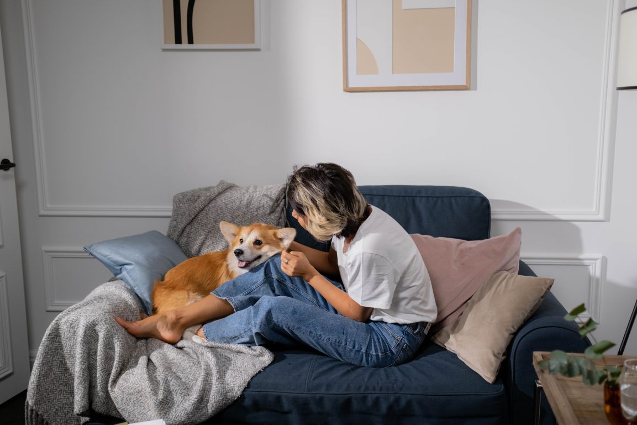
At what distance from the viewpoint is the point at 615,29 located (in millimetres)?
2282

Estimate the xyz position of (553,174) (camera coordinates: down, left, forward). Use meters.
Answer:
(-0.17, -1.05, 2.42)

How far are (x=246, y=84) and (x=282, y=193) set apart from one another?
0.58 m

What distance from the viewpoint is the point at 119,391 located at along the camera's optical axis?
1.64 m

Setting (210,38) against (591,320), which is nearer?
(591,320)

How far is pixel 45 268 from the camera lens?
2.71 metres

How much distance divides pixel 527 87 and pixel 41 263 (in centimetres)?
246

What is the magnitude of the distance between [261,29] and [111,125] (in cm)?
85

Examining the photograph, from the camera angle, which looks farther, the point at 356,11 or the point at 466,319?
the point at 356,11

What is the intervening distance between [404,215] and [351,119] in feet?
1.79

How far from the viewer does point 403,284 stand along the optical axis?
1740 mm

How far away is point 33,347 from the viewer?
9.04 feet

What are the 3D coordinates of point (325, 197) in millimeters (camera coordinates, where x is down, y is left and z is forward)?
(-47, -22, 1648)

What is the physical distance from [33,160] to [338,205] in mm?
1772

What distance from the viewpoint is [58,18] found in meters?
2.54

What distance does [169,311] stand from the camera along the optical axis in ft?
6.24

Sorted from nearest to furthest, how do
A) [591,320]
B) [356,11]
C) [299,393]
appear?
[591,320], [299,393], [356,11]

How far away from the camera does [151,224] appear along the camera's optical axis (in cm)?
266

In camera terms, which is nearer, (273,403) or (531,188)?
(273,403)

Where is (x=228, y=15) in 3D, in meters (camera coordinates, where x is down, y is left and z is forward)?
(-0.89, 0.41, 2.45)

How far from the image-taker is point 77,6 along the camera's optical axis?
99.4 inches

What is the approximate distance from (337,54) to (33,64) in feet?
4.71

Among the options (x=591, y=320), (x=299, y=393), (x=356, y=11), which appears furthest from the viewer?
(x=356, y=11)
